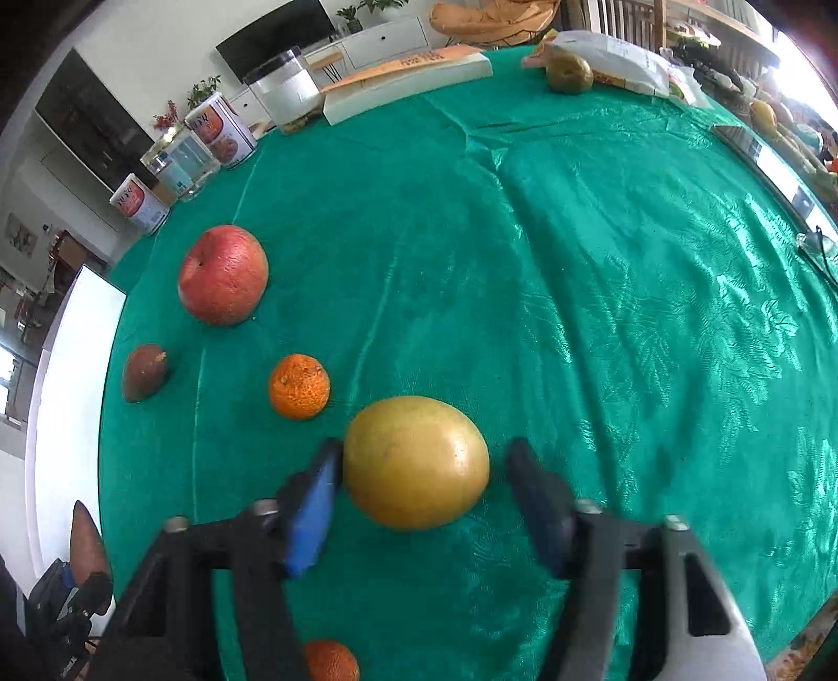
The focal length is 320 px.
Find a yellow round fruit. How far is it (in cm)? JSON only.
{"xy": [416, 461], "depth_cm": 9.2}
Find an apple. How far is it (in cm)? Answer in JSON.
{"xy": [223, 275], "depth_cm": 16.2}
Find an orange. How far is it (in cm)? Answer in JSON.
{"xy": [299, 386], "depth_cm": 14.1}
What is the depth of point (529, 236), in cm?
16.0
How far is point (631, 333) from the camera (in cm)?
12.6
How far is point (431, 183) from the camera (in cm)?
19.9
